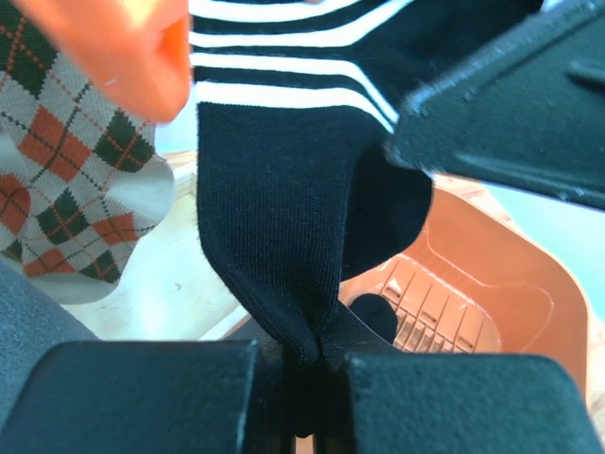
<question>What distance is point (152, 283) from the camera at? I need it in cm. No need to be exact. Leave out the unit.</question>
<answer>48</answer>
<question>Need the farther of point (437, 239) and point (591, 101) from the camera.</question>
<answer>point (437, 239)</answer>
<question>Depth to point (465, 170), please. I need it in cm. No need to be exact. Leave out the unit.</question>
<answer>7</answer>
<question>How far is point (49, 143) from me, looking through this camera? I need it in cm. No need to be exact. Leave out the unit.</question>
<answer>20</answer>
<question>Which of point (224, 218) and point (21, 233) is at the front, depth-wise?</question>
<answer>point (224, 218)</answer>
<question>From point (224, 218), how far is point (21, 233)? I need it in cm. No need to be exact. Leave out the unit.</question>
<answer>25</answer>
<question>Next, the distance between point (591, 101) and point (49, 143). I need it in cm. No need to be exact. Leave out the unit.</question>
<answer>24</answer>
